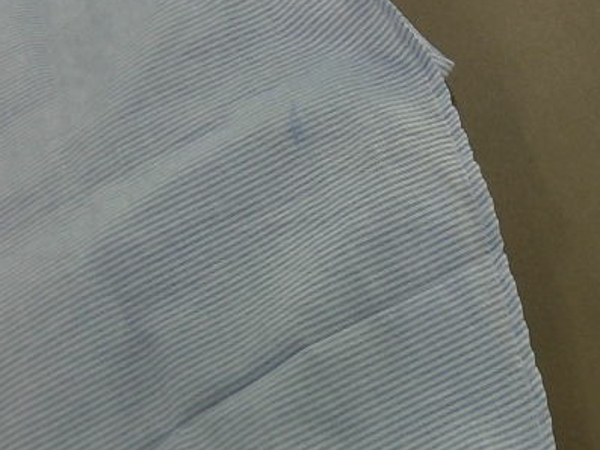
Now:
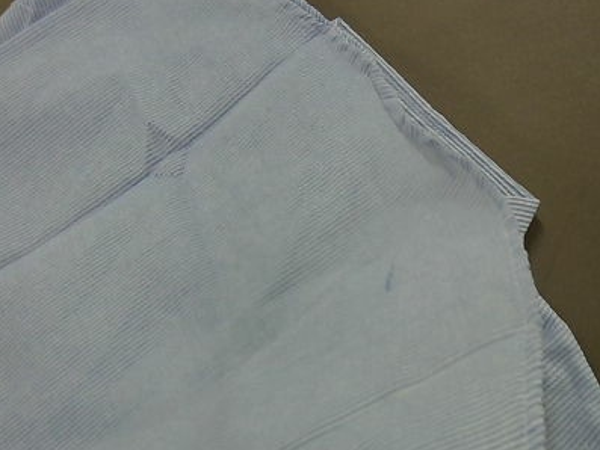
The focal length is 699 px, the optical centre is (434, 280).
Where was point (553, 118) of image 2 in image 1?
out of view
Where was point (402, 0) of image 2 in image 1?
[510, 46]
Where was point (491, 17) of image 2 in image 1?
out of view
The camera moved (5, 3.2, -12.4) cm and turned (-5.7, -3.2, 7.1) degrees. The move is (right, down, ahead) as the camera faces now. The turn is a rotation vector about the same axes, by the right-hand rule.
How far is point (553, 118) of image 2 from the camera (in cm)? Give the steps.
Same point in image 1: out of view, so can't triangulate
Estimated depth ≈ 35.6 cm
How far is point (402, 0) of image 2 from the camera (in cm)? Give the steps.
Same point in image 1: (510, 46)
Lens distortion: small
Corrected for the turn = (510, 46) rotated by (5.7, 3.2, -7.1) degrees = (518, -47)
Shift in x = 518 - 402 = 116 px
Pixels from centre = 518 - 434 = 84 px
Depth = (focal length × move right - pixels from centre × move ahead) / shift = (699 × 5 - 84 × (-12.4)) / 116 = (3495 - (-1041.6)) / 116 = 4536.6 / 116 = 39.1 cm
